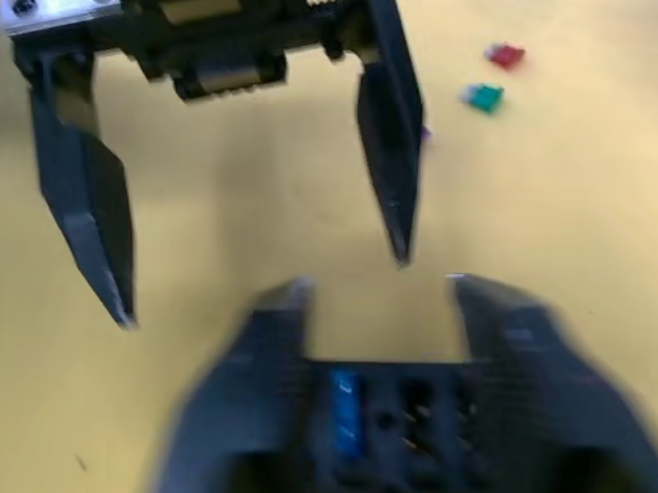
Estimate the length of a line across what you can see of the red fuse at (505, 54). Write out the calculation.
Physical size ~ 1.8 cm
Edge pixels: (490, 47), (518, 61)
Size in the image = sqrt((518 - 490)**2 + (61 - 47)**2) = 31 px
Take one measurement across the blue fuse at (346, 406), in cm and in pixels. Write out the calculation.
Physical size ~ 2.2 cm
Edge pixels: (345, 371), (349, 460)
Size in the image = sqrt((349 - 345)**2 + (460 - 371)**2) = 89 px
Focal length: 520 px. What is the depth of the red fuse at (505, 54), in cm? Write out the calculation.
Distance from the camera = focal length * physical size / size in the image = 520 * 1.8 / 31 = 30.2 cm
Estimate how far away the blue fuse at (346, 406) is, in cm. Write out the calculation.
Distance from the camera = focal length * physical size / size in the image = 520 * 2.2 / 89 = 12.9 cm
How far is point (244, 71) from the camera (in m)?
0.17
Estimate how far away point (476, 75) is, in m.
0.28
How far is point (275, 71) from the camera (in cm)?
17.3
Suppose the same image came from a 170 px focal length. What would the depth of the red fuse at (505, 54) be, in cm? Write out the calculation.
Distance from the camera = focal length * physical size / size in the image = 170 * 1.8 / 31 = 9.9 cm
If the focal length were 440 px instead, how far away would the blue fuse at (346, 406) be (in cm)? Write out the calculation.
Distance from the camera = focal length * physical size / size in the image = 440 * 2.2 / 89 = 10.9 cm
